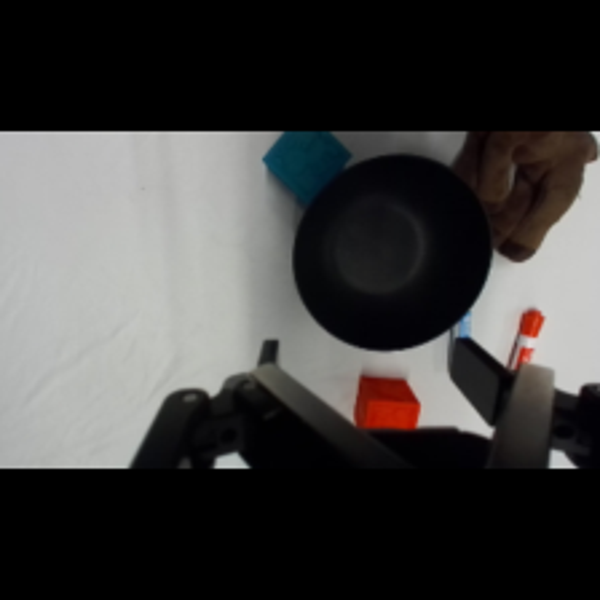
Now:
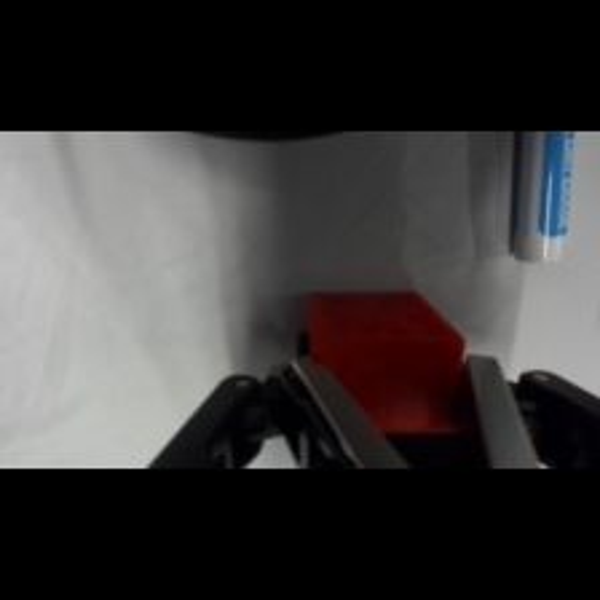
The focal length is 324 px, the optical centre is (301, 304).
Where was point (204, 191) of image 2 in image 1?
[328, 336]
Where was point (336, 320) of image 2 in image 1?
[375, 393]
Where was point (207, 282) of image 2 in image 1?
[321, 369]
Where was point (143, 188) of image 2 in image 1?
[304, 332]
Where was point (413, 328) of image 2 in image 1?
[402, 399]
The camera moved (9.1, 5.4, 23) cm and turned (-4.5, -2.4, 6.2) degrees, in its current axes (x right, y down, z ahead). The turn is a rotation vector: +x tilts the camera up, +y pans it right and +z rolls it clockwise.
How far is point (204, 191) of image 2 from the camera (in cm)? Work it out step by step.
Match in image 1: (328, 336)
Lens distortion: small
Without the rotation = (328, 336) rotated by (4.5, 2.4, -6.2) degrees = (343, 307)
Disparity in x = 343 - 204 = 139 px
Pixels from centre = 343 - 301 = 42 px
Depth = (focal length × move right - pixels from centre × move ahead) / disparity = (324 × 9.1 - 42 × 23) / 139 = (2948.4 - 966) / 139 = 1982.4 / 139 = 14.3 cm
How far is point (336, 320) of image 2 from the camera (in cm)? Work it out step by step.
Match in image 1: (375, 393)
Lens distortion: small
Without the rotation = (375, 393) rotated by (4.5, 2.4, -6.2) degrees = (396, 358)
Disparity in x = 396 - 336 = 60 px
Pixels from centre = 396 - 301 = 95 px
Depth = (focal length × move right - pixels from centre × move ahead) / disparity = (324 × 9.1 - 95 × 23) / 60 = (2948.4 - 2185) / 60 = 763.4 / 60 = 12.7 cm
